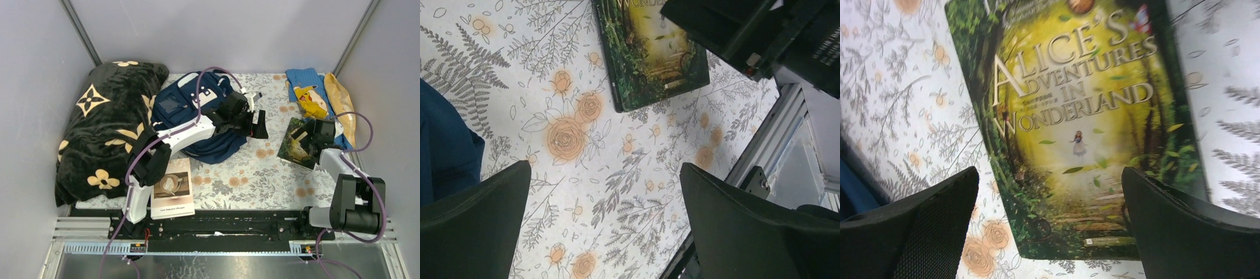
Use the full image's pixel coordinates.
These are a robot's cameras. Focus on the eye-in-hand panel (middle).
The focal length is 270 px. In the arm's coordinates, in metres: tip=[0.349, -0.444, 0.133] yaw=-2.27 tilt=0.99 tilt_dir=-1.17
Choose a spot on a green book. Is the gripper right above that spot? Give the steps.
Green book: pixel (650, 44)
Going straight down, the gripper lands at: (534, 150)
Gap right in the picture ≈ 0.123 m
Gap up in the picture ≈ 0.114 m
Picture right, in the arm's axes = (cos(yaw), sin(yaw)) = (cos(-2.27), sin(-2.27)) = (-0.644, -0.765)
Picture up, in the arm's axes = (-sin(yaw), cos(yaw)) = (0.765, -0.644)
Move = gap right * picture right + gap up * picture up = 0.123 * (-0.644, -0.765) + 0.114 * (0.765, -0.644) = (0.008, -0.168) m
Target = tip + move = (0.349, -0.444) + (0.008, -0.168) = (0.357, -0.612) m
Length of the move = sqrt(0.008^2 + (-0.168)^2) = 0.168 m
Lined up (within 0.02 m)? 0.168 >= 0.02, so no
